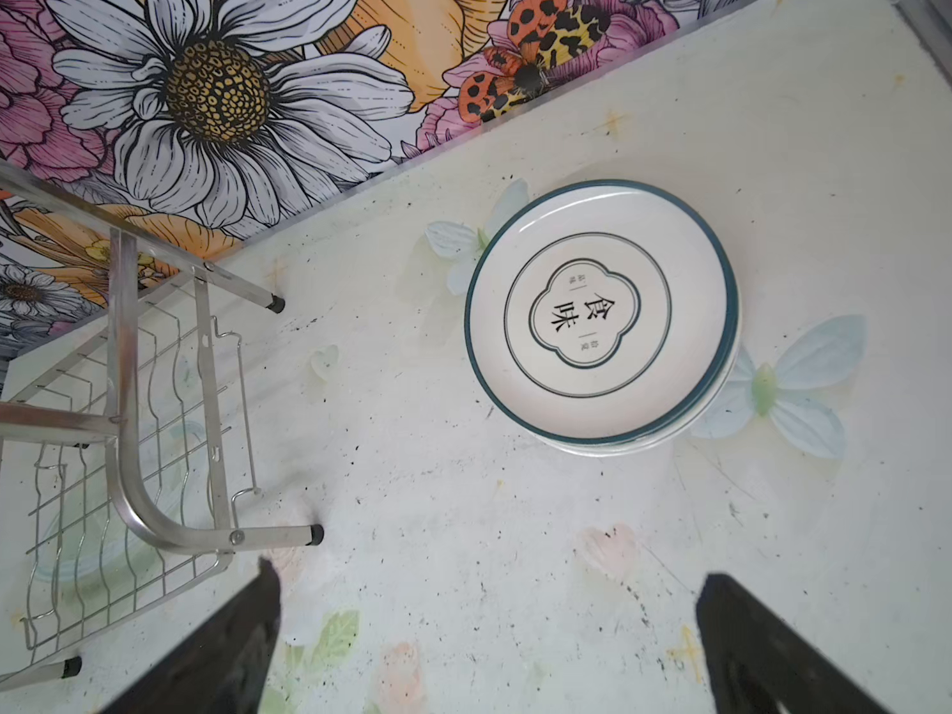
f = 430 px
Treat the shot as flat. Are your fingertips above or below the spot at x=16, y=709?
The fingertips appear above the spot at x=16, y=709 in the shot.
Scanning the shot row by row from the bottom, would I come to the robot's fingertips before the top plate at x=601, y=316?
Yes.
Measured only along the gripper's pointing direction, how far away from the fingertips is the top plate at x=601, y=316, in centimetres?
It's 22.3 centimetres.
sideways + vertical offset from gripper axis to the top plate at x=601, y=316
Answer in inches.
It's 3.3 inches right and 1.1 inches down.
